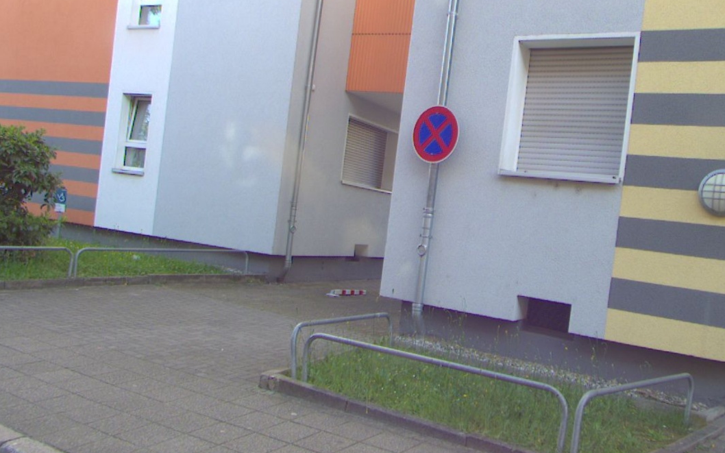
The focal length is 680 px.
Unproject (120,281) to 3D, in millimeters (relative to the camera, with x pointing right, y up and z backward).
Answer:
(-3432, -763, -10164)

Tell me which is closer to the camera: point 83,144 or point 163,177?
point 163,177

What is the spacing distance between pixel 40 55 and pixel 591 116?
43.1 feet

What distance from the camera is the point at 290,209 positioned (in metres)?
12.3

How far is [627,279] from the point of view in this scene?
19.7ft

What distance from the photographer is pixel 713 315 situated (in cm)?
552

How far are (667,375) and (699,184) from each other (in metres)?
1.68

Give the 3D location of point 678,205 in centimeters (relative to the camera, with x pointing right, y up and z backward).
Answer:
(283, 18, -578)

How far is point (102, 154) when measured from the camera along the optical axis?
47.4ft

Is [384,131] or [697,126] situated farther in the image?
[384,131]

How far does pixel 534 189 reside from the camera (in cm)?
660

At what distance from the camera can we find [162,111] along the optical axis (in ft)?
44.9

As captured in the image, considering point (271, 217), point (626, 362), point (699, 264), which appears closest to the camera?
point (699, 264)

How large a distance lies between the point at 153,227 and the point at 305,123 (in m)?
3.77

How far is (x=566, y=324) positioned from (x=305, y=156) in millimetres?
7045

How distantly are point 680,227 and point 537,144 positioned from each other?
5.69 feet

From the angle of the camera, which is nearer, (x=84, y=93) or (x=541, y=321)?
(x=541, y=321)

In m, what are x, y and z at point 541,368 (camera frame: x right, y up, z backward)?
(1.78, -1.35, -6.48)

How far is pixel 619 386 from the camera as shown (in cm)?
603

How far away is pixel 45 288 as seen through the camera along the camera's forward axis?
30.7ft

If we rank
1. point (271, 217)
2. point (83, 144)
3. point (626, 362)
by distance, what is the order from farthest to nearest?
1. point (83, 144)
2. point (271, 217)
3. point (626, 362)

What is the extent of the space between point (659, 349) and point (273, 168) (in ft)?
26.0

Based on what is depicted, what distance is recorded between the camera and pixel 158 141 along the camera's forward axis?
13.7m
